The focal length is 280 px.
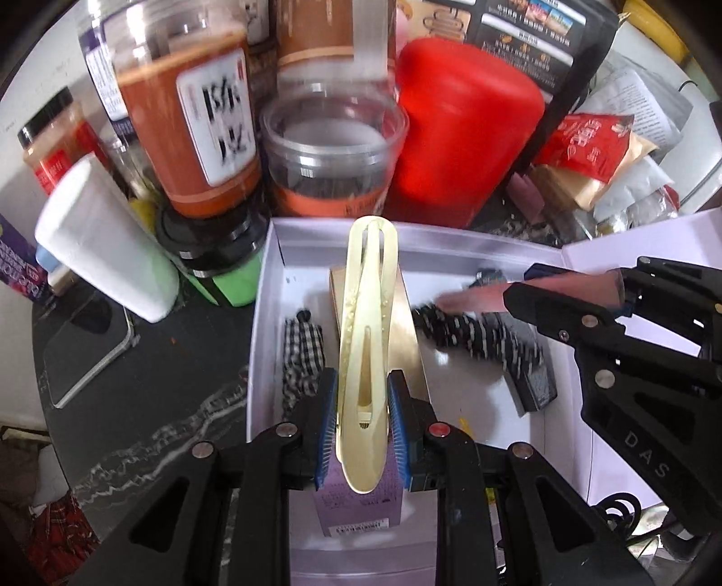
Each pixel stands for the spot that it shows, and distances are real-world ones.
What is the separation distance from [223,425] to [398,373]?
0.437 feet

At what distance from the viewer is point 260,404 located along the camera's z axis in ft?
0.434

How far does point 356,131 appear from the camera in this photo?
0.122m

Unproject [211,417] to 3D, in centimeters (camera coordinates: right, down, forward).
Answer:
(-10.4, 7.9, 16.3)

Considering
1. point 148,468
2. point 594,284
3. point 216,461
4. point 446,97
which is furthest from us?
point 148,468

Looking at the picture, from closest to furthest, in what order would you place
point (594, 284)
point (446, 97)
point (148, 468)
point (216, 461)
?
point (216, 461) → point (594, 284) → point (446, 97) → point (148, 468)

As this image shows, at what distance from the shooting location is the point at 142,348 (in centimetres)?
17.0

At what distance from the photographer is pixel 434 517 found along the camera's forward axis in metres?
0.151

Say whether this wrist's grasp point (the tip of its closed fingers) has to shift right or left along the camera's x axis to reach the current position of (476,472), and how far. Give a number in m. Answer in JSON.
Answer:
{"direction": "right", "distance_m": 0.030}

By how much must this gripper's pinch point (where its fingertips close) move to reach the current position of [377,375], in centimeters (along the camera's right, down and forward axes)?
(0.7, -0.7, -2.4)

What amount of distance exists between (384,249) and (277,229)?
8.0cm

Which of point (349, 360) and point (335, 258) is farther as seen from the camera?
point (335, 258)

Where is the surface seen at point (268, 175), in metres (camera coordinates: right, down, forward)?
(-0.052, -0.075, 0.141)

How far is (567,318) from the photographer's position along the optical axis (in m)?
0.081

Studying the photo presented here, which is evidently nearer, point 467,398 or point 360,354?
point 360,354

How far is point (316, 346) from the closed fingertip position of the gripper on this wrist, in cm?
4.6

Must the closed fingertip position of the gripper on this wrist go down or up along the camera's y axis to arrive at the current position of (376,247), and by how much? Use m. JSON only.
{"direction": "up", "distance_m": 0.058}

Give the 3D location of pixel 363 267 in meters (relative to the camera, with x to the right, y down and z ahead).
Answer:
(0.001, -0.015, 0.113)

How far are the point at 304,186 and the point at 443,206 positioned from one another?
10.4 centimetres

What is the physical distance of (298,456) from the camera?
0.068 metres

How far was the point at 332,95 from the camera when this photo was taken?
10.0 centimetres

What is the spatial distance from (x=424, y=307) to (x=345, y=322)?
0.088 m

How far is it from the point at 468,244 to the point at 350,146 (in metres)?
0.105

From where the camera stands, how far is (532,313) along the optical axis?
10.2cm

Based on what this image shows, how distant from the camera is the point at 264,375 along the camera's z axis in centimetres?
14.5

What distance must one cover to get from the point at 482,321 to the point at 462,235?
0.221 feet

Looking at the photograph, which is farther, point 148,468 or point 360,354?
point 148,468
